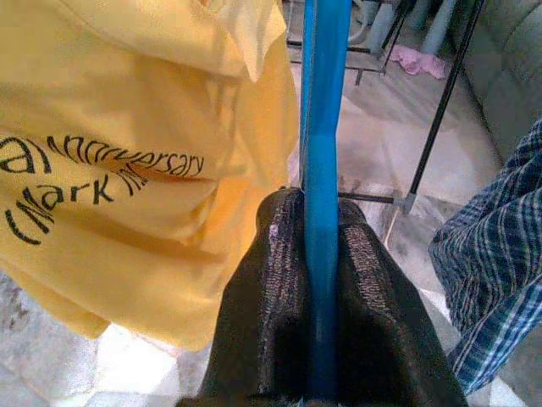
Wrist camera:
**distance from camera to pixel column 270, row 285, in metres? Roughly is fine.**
0.06 m.

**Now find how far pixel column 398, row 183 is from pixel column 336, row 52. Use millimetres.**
Best guess: 1033 mm.

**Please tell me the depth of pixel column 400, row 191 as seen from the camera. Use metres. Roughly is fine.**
Looks like 1.02 m.

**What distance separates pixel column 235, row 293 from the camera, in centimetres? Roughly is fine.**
It's 6 cm away.

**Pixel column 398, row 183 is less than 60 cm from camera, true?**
no

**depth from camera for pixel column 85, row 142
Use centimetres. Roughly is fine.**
About 19 cm.

